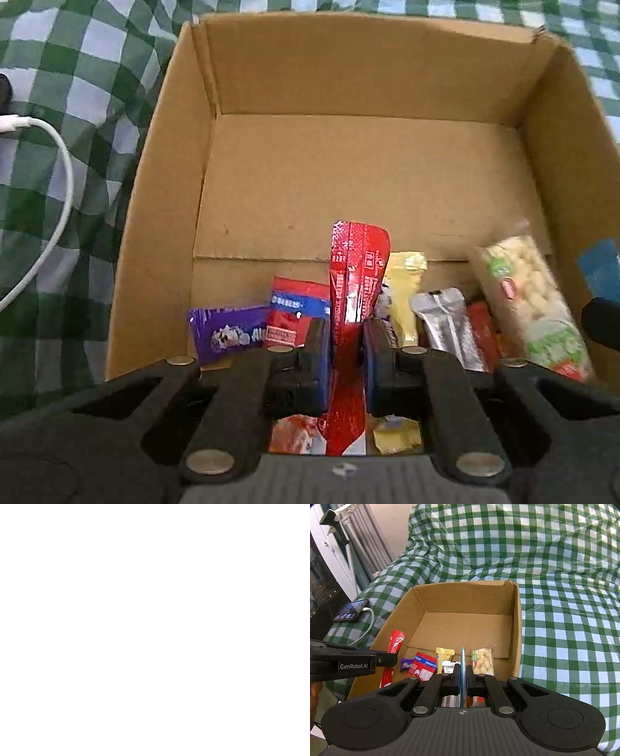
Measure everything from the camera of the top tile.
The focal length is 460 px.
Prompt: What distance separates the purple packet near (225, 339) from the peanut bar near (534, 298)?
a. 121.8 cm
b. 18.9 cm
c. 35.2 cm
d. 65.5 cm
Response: b

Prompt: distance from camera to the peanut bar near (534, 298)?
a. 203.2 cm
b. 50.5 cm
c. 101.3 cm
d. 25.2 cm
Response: d

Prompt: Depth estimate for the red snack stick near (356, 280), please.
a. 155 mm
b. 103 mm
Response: a

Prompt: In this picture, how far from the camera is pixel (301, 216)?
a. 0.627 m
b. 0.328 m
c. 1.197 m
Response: b

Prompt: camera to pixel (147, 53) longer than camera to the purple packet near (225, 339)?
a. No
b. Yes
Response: b

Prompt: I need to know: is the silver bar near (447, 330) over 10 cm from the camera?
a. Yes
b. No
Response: a

